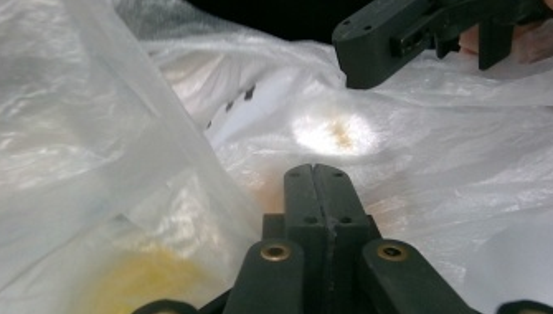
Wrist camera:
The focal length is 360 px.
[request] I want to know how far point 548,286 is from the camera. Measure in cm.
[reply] 26.4 cm
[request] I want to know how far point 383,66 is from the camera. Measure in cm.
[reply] 13.0 cm
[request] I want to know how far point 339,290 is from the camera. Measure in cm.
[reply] 7.8 cm
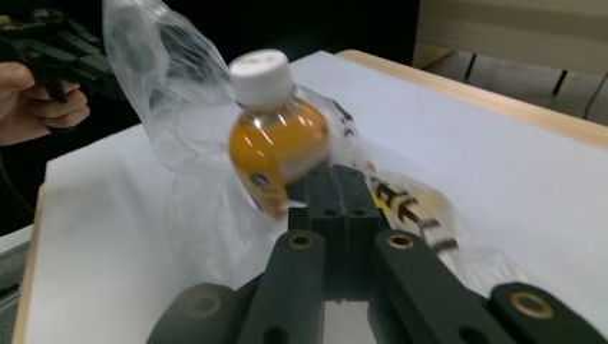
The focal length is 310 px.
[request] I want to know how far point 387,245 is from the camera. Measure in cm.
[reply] 7.0 cm
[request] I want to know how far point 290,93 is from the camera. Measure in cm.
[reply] 15.9 cm
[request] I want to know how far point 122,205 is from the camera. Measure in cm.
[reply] 36.2 cm
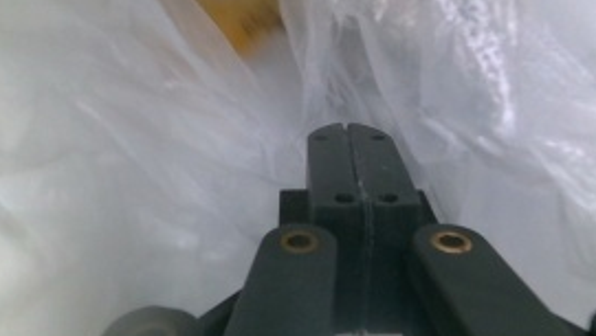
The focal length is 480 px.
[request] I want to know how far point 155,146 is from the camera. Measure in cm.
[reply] 16.9 cm
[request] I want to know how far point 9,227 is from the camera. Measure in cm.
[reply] 16.4 cm
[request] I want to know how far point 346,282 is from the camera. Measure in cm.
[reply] 8.4 cm
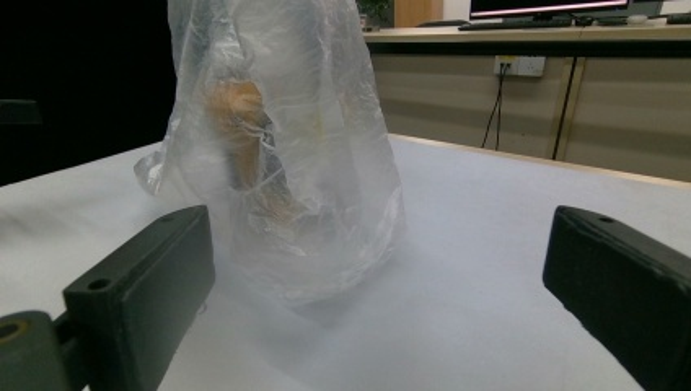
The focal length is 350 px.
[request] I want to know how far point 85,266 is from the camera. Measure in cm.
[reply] 31.4 cm
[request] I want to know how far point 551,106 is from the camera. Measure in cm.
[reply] 134.2 cm
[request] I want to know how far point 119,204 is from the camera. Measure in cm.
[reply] 42.1 cm
